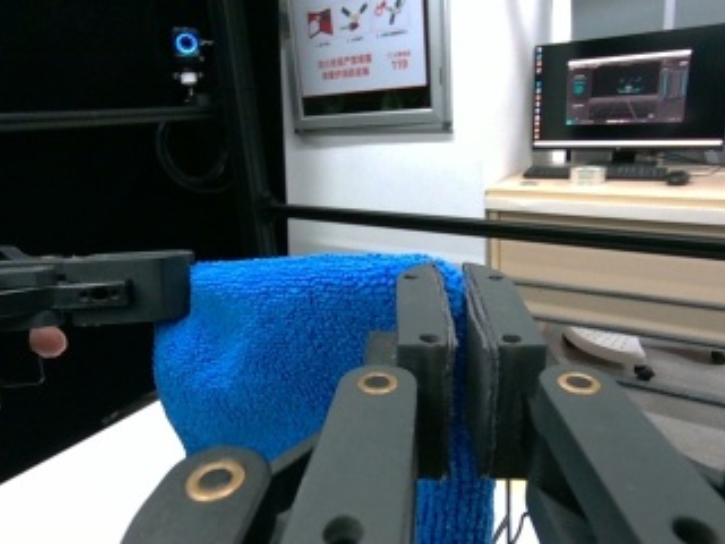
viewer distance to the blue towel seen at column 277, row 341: 0.15 metres
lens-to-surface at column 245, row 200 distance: 1.65 metres
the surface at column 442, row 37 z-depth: 1.39 metres
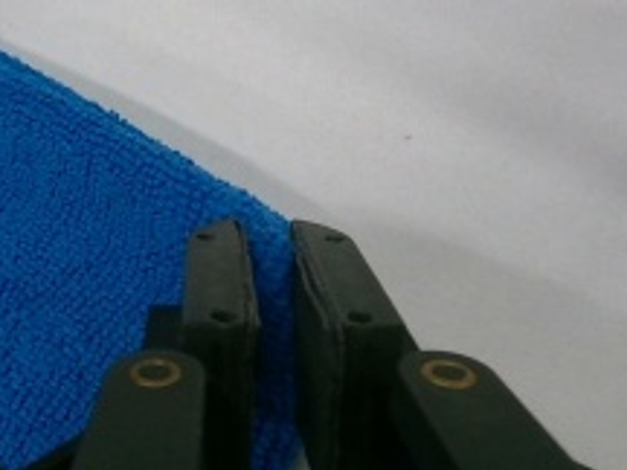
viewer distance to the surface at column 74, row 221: 0.11 metres
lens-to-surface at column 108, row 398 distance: 0.06 metres
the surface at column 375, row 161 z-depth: 0.12 metres
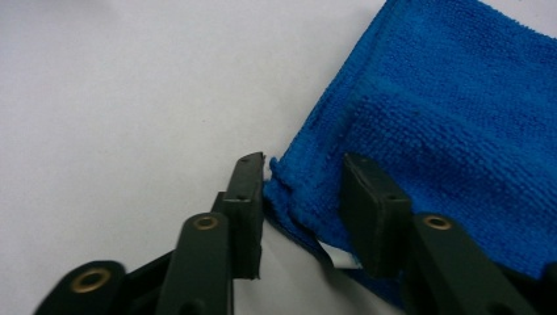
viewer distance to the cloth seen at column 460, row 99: 0.12 metres
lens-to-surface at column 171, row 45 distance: 0.15 metres
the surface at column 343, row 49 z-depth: 0.15 metres
